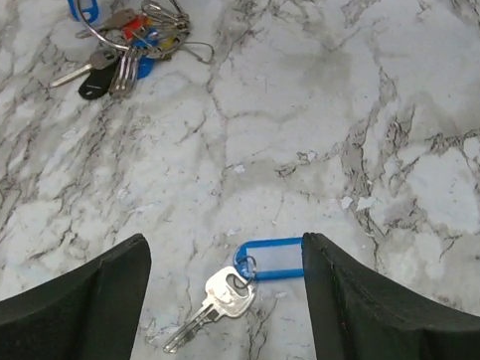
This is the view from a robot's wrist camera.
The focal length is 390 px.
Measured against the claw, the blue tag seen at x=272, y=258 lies right.
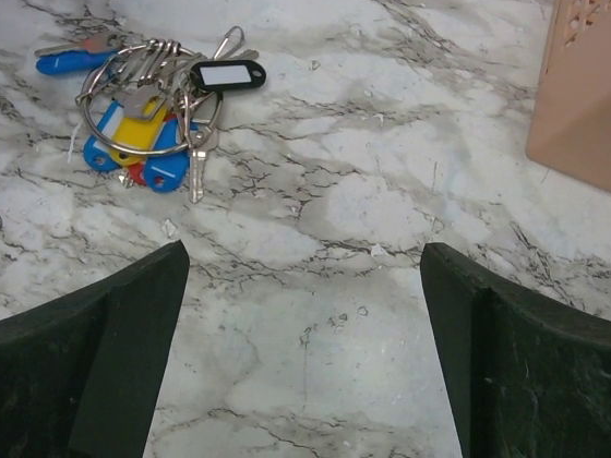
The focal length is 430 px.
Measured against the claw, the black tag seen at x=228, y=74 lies left.
